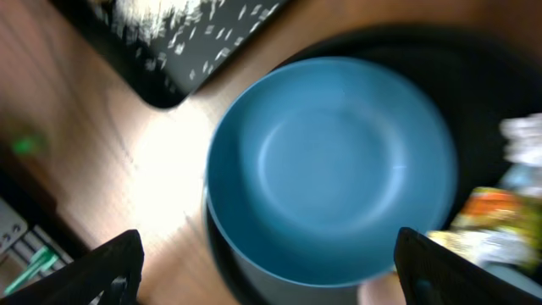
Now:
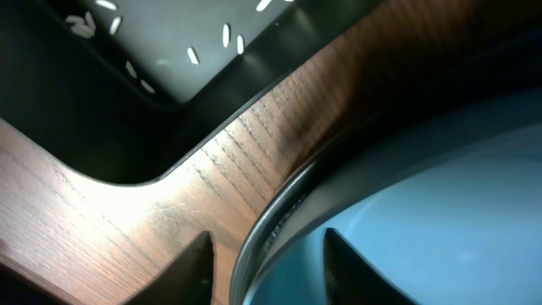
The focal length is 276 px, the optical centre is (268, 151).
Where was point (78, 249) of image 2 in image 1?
[114, 195]
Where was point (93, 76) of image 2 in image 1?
[152, 82]
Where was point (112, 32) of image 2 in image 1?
[161, 67]
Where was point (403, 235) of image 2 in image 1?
[291, 161]
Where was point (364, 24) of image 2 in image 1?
[255, 62]
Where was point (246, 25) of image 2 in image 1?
[212, 63]
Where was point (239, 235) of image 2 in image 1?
hidden
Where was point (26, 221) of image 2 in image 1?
[88, 175]
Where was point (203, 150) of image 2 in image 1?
[194, 119]
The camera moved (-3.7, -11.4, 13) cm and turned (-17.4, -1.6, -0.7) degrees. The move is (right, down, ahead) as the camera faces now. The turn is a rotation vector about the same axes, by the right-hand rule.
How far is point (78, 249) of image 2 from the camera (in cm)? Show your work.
In image 1: (114, 195)
Lens distortion: small
Corrected for the turn = (114, 195) rotated by (17.4, 1.6, 0.7) degrees = (124, 109)
Disparity in y = 109 - 249 = -140 px
Pixels from centre = 109 - 151 = -42 px
Depth = (focal length · move down - pixels from centre · move ahead) / disparity = (276 · (-11.4) - (-42) · 13) / (-140) = (-3146.4 - (-546)) / (-140) = -2600.4 / (-140) = 18.6 cm
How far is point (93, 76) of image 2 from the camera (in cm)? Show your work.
In image 1: (152, 82)
Lens distortion: small
Corrected for the turn = (152, 82) rotated by (17.4, 1.6, 0.7) degrees = (147, -18)
Disparity in y = -18 - 76 = -94 px
Pixels from centre = -18 - 151 = -169 px
Depth = (focal length · move down - pixels from centre · move ahead) / disparity = (276 · (-11.4) - (-169) · 13) / (-94) = (-3146.4 - (-2197)) / (-94) = -949.4 / (-94) = 10.1 cm
